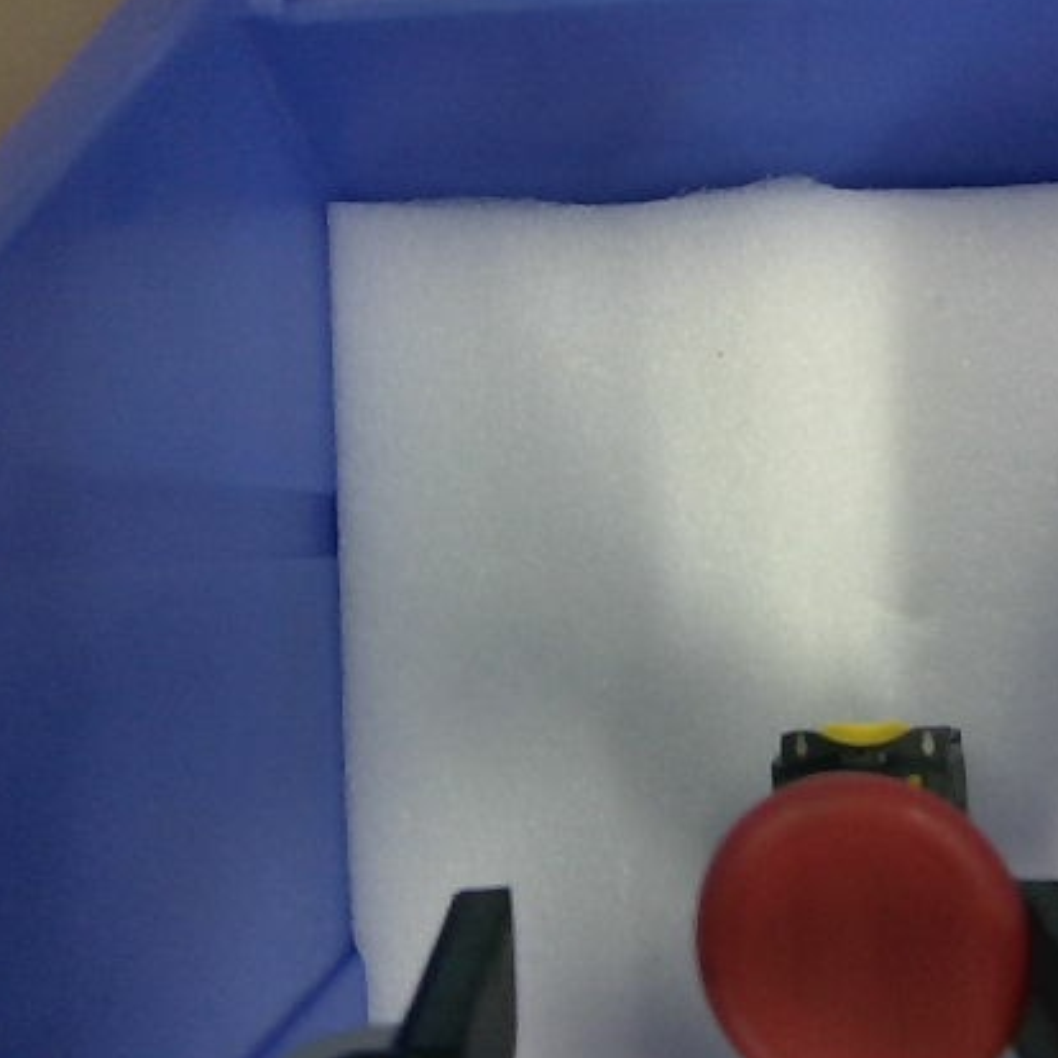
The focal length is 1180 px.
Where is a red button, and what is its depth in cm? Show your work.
Location: (859, 913)
Opposite edges: (698, 945), (1026, 945)
Span in the image = 1026 - 698 = 328 px
Actual span ≈ 4.0 cm
Distance = focal length × actual span / span in the image = 1180 × 4.0 / 328 = 14.4 cm
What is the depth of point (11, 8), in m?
0.252
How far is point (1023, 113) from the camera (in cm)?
20.2
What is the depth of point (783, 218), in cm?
21.2
